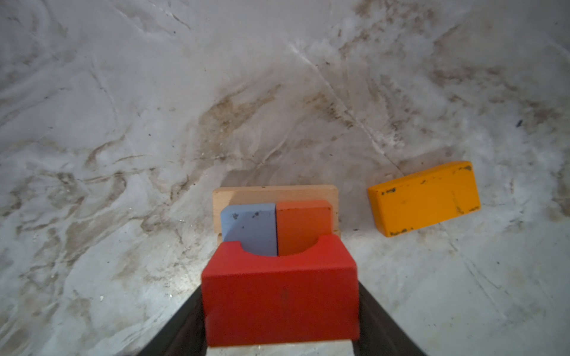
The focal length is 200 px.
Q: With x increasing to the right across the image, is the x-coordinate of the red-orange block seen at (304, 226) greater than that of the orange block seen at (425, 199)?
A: No.
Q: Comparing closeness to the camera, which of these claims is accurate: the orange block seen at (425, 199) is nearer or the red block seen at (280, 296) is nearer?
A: The red block is nearer.
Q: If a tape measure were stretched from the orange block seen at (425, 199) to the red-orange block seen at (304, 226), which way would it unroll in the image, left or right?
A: Left.
